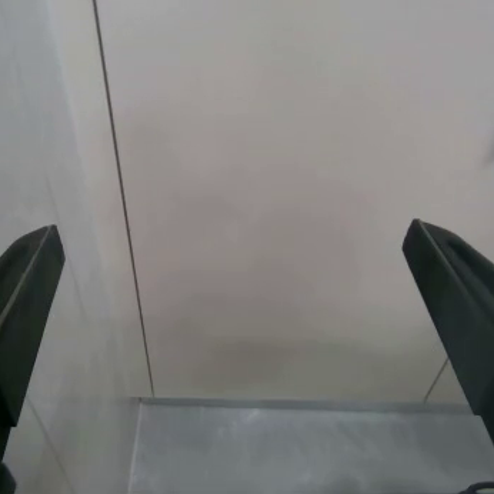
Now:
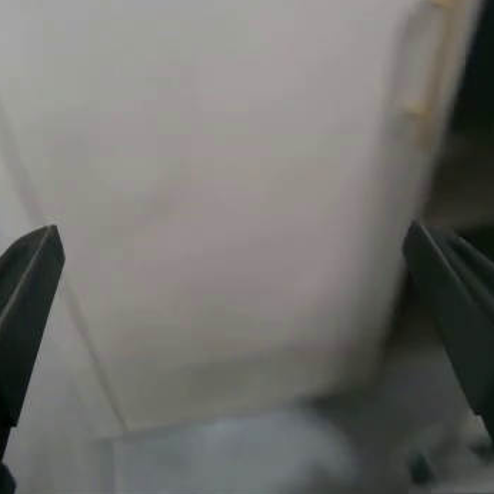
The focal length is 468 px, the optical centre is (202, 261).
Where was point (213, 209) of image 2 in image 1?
[299, 169]
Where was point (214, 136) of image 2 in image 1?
[319, 83]
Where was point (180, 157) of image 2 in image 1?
[276, 103]
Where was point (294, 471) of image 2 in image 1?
[323, 480]
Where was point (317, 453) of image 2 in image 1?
[351, 466]
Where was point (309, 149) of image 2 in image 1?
[421, 117]
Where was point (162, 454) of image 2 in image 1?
[186, 431]
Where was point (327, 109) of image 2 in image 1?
[453, 72]
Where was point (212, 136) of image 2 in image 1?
[316, 83]
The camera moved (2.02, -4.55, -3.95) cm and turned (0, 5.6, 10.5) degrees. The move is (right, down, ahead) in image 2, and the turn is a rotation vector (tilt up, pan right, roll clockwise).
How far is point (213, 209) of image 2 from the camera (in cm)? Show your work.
In image 1: (299, 169)
Lens distortion: small
With the camera's turn undone = (299, 169) rotated by (0, -5.6, -10.5) degrees = (234, 158)
Disparity in y = 158 − 209 = -51 px
Pixels from centre = 158 − 261 = -103 px
Depth = (focal length × move down − pixels from centre × move ahead) ÷ disparity = (468 × (-4.55) − (-103) × (-3.95)) ÷ (-51) = (-2129.4 − 406.85) ÷ (-51) = -2536.25 ÷ (-51) = 49.7 cm
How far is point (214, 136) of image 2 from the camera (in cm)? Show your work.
In image 1: (319, 83)
Lens distortion: small
With the camera's turn undone = (319, 83) rotated by (0, -5.6, -10.5) degrees = (238, 72)
Disparity in y = 72 − 136 = -64 px
Pixels from centre = 72 − 261 = -189 px
Depth = (focal length × move down − pixels from centre × move ahead) ÷ disparity = (468 × (-4.55) − (-189) × (-3.95)) ÷ (-64) = (-2129.4 − 746.55) ÷ (-64) = -2875.95 ÷ (-64) = 44.9 cm
